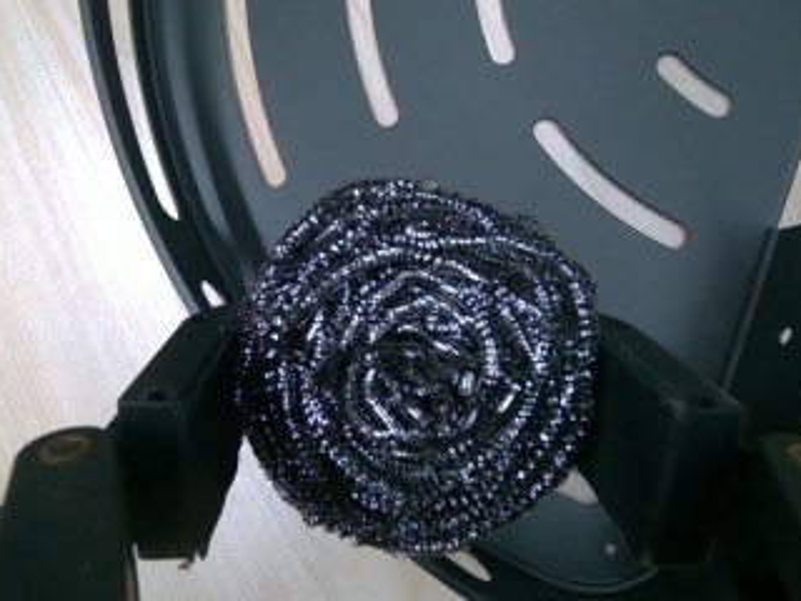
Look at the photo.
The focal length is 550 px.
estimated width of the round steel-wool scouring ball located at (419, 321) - 4.9 cm
